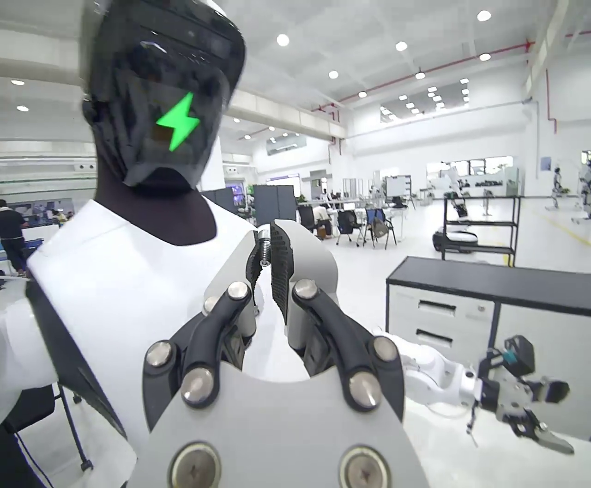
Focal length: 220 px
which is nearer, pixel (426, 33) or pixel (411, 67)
pixel (426, 33)
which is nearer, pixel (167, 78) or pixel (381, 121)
pixel (167, 78)
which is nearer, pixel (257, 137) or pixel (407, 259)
pixel (407, 259)
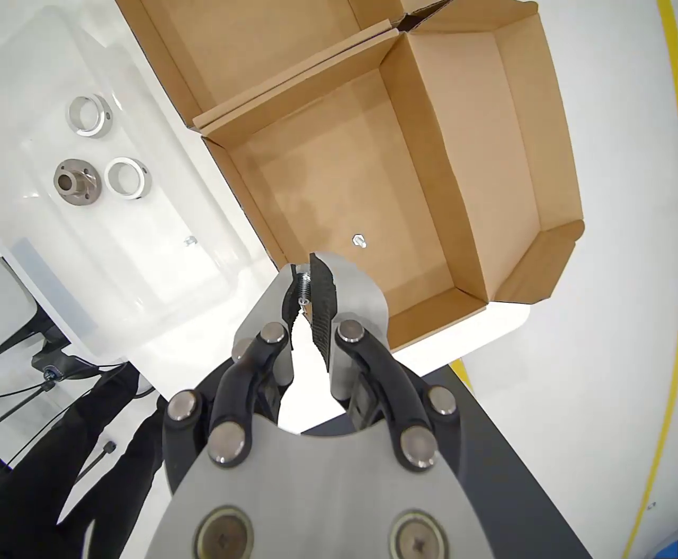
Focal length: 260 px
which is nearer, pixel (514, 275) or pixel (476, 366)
pixel (514, 275)
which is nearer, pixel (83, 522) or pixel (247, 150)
pixel (247, 150)
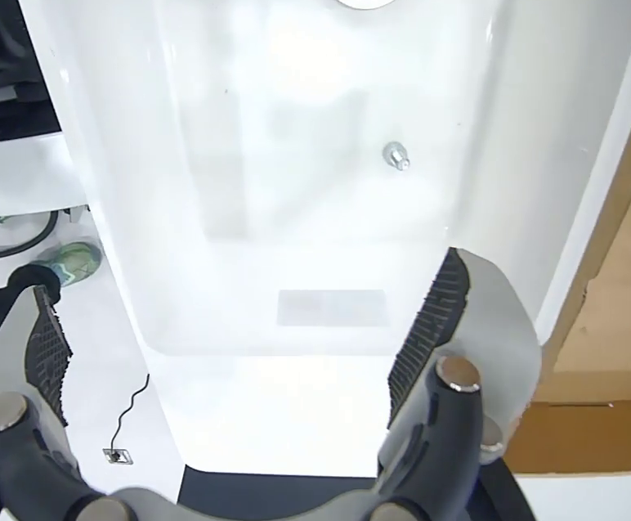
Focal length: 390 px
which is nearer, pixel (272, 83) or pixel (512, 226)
pixel (272, 83)
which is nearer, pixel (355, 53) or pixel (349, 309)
pixel (355, 53)
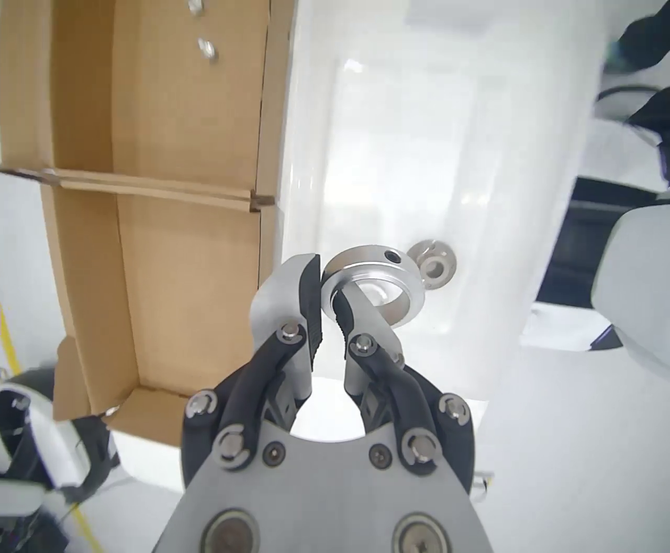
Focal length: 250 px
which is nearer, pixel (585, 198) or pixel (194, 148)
pixel (194, 148)
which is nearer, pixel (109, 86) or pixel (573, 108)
pixel (573, 108)
